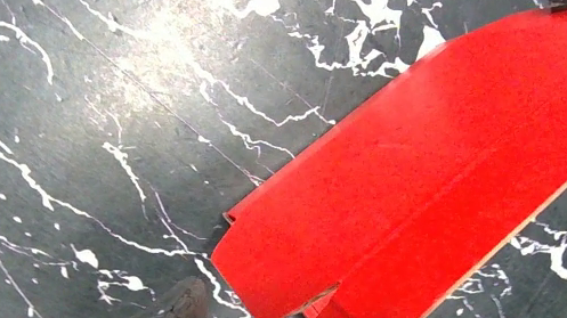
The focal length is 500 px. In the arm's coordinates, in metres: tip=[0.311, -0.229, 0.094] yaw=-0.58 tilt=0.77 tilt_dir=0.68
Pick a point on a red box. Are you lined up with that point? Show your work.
Red box: pixel (455, 166)
Going straight down, the gripper lands at: (283, 287)
Offset right in the picture ≈ 0.039 m
Offset up in the picture ≈ 0.036 m
Picture right, in the arm's axes = (cos(yaw), sin(yaw)) = (cos(-0.58), sin(-0.58)) = (0.836, -0.548)
Picture up, in the arm's axes = (-sin(yaw), cos(yaw)) = (0.548, 0.836)
Move = offset right * picture right + offset up * picture up = 0.039 * (0.836, -0.548) + 0.036 * (0.548, 0.836) = (0.052, 0.009) m
Goal = tip + move = (0.311, -0.229) + (0.052, 0.009) = (0.363, -0.220) m
Length of the move = sqrt(0.052^2 + 0.009^2) = 0.053 m
Lined up (within 0.02 m)? 0.053 >= 0.02, so no
